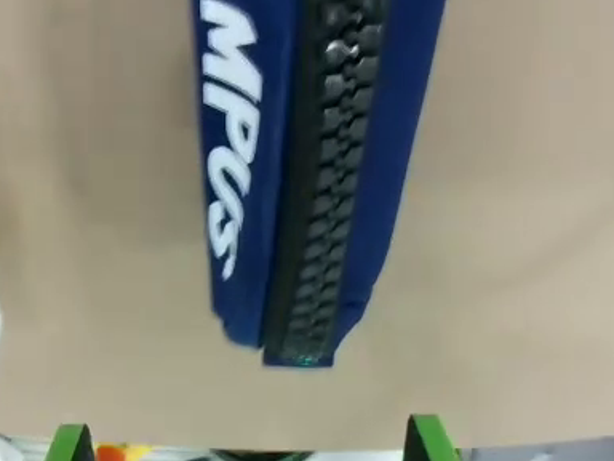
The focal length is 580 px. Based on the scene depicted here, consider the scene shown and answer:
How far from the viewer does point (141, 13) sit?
8.14 inches

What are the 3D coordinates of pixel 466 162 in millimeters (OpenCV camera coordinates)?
(72, -31, 257)

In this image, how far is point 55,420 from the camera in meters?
0.38

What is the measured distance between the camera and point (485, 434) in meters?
0.41

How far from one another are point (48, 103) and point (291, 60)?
0.486 ft

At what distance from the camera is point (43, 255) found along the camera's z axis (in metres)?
0.28

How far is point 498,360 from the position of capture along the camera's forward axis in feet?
1.15

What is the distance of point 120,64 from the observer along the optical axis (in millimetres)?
220

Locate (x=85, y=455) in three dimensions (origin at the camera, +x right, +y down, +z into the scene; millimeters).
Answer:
(-51, 52, 121)

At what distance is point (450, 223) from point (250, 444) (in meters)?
0.23

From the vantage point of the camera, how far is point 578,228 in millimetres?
283

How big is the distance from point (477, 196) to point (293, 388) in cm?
17.1

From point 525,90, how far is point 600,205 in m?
0.08

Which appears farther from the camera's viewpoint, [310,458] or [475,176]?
[310,458]

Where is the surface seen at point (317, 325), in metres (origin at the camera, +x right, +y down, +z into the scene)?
(0.003, 0.029, 0.177)

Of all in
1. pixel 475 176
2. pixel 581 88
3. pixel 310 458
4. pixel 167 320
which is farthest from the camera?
pixel 310 458

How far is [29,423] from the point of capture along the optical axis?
381mm

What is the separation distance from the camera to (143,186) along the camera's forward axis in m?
0.26

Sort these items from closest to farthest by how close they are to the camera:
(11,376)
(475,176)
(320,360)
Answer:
(320,360) → (475,176) → (11,376)

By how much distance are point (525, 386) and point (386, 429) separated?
0.338ft

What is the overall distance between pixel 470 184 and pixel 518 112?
0.137 feet

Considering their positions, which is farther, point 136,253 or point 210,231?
point 136,253
